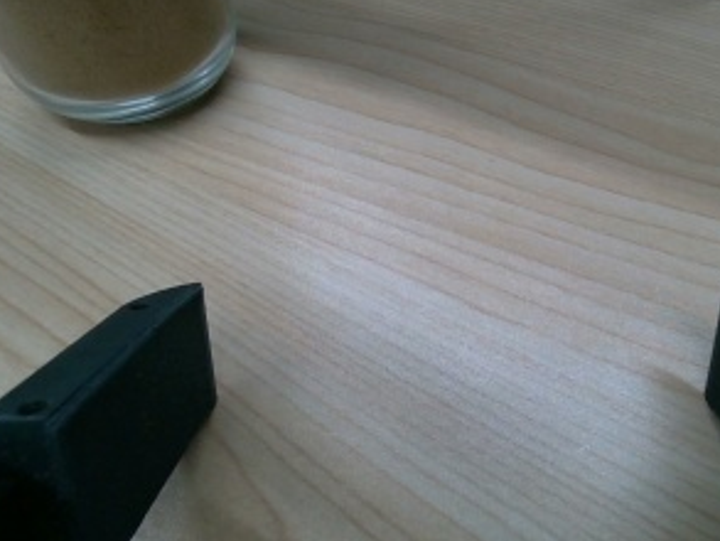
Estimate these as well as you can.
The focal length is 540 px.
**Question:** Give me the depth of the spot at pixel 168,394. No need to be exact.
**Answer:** Roughly 7 centimetres.

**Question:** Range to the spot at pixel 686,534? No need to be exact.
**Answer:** The spot at pixel 686,534 sits about 8 centimetres away.

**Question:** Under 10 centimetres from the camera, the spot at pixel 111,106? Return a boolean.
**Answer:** False

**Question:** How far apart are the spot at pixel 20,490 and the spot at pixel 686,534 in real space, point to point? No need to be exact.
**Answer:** Around 9 centimetres, point to point.

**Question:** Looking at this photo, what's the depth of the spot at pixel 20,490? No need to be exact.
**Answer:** I'd say 6 centimetres.

